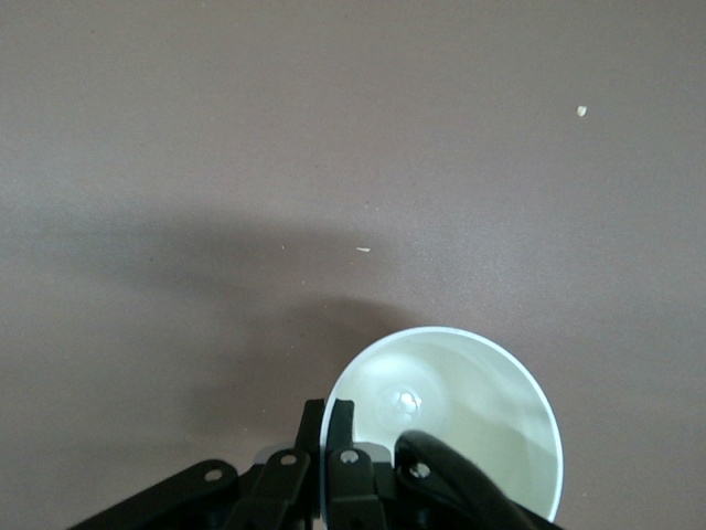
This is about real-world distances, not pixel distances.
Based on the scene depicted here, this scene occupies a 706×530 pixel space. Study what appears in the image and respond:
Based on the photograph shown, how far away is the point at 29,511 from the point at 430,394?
200 mm

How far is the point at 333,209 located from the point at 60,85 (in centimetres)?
14.4

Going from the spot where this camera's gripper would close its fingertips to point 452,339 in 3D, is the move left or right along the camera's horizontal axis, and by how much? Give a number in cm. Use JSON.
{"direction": "right", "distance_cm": 4.6}

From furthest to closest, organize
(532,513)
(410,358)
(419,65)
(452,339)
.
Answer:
1. (419,65)
2. (410,358)
3. (452,339)
4. (532,513)

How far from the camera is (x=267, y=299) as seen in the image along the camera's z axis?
20.4 cm

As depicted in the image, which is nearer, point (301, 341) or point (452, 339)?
point (452, 339)

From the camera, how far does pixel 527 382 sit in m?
0.15

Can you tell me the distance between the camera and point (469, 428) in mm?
171

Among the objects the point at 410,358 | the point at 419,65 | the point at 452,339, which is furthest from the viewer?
the point at 419,65

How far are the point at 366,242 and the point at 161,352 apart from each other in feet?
0.37

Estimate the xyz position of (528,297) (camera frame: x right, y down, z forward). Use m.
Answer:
(0.083, 0.015, 0.204)

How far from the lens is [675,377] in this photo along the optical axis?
0.670 ft

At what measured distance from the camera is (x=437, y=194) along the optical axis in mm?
204

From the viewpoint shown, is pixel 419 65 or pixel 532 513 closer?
pixel 532 513

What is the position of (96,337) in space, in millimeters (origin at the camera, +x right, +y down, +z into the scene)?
(-125, 34, 204)

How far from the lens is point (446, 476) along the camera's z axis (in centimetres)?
10.5

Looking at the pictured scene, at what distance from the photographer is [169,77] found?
203mm

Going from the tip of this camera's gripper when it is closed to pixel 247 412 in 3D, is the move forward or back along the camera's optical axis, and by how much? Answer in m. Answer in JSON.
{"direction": "forward", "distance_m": 0.041}

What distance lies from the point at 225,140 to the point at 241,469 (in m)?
0.16

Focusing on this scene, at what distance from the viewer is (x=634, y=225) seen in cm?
20.4

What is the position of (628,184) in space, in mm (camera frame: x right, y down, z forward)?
(131, -39, 204)

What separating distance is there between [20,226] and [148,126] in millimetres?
78

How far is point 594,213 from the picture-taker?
0.669 ft

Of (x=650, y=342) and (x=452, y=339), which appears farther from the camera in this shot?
(x=650, y=342)

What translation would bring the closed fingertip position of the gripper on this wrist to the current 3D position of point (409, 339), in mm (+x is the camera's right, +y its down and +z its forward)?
(32, -32, 2)

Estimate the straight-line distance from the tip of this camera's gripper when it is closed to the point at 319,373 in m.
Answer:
0.04

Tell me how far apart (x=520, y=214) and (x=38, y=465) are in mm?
261
